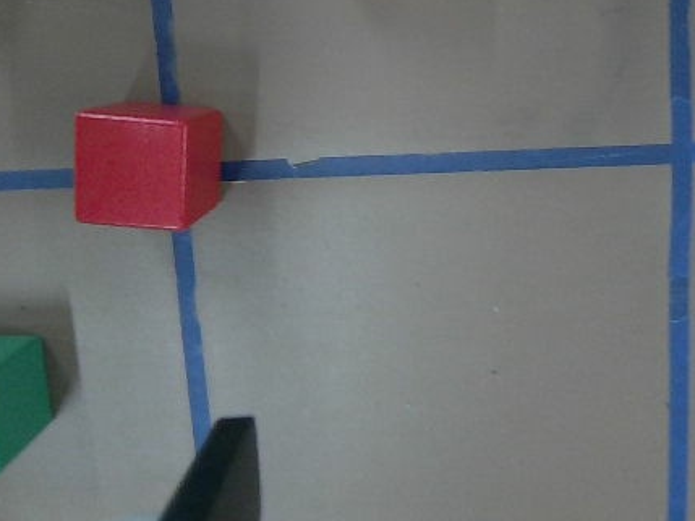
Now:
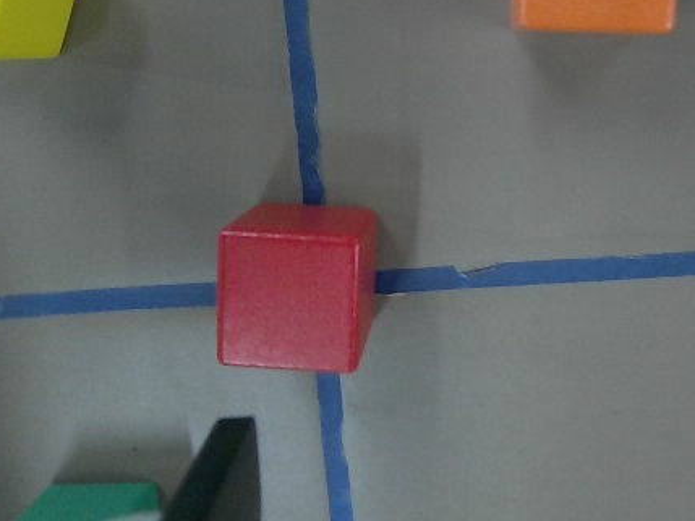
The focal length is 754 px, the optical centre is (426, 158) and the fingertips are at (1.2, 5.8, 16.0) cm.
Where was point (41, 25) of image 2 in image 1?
out of view
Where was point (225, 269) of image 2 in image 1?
[81, 145]
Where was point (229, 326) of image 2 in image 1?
[84, 191]
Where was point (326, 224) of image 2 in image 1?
[169, 113]
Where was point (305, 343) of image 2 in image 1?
[145, 207]
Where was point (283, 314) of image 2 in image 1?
[127, 183]
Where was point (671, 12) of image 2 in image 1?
out of view
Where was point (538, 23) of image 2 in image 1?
out of view
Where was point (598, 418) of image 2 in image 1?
[404, 288]
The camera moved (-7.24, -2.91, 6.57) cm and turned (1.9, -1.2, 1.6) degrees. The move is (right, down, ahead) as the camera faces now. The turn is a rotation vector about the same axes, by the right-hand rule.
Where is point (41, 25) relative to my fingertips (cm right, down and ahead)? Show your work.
In image 1: out of view, so can't triangulate
Depth: about 27.5 cm
Right of the camera = (x - centre x) * depth / focal length = (41 - 426) * 27.5 / 754 = -14.0 cm
Down from the camera = (y - centre y) * depth / focal length = (25 - 158) * 27.5 / 754 = -4.9 cm
Offset = (right, down, depth) - fingertips = (-14.0, -4.9, 27.5) - (1.2, 5.8, 16.0) = (-15.2, -10.7, 11.5) cm
Between the fingers? no
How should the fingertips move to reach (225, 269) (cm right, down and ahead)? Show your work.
In image 1: (81, 145)
Lens distortion: small
With the camera's turn undone = (81, 145) rotated by (-1.9, 1.2, -1.6) degrees = (100, 179)
Parallax in x = 100 - 225 = -125 px
Pixels from centre = 100 - 426 = -326 px
Depth = (focal length * move right - pixels from centre * move ahead) / parallax = (754 * (-7.24) - (-326) * 6.57) / (-125) = (-5458.96 - (-2141.82)) / (-125) = -3317.14 / (-125) = 26.5 cm
Right of the camera = (x - centre x) * depth / focal length = (225 - 426) * 26.5 / 754 = -7.1 cm
Down from the camera = (y - centre y) * depth / focal length = (269 - 158) * 26.5 / 754 = 3.9 cm
Offset = (right, down, depth) - fingertips = (-7.1, 3.9, 26.5) - (1.2, 5.8, 16.0) = (-8.3, -1.9, 10.5) cm
Between the fingers? no
